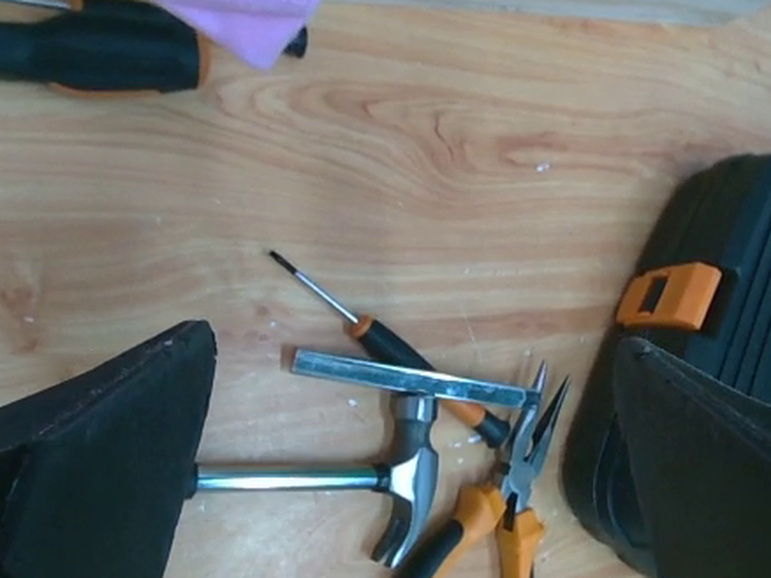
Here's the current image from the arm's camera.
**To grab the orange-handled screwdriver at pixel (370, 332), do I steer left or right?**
That's left.

